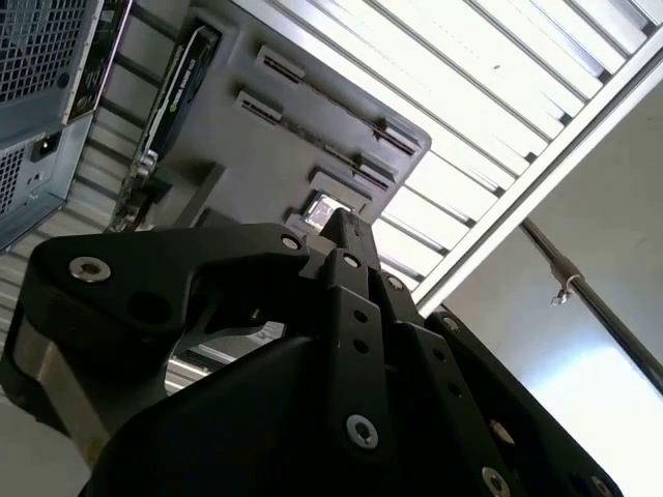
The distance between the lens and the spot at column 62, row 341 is 6.8 cm.
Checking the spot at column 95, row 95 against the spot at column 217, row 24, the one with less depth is the spot at column 217, row 24.
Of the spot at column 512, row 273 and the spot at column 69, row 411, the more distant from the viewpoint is the spot at column 512, row 273.
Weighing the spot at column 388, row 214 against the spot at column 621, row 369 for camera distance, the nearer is the spot at column 388, row 214.
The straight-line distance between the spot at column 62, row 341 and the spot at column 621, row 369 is 213.1 cm.
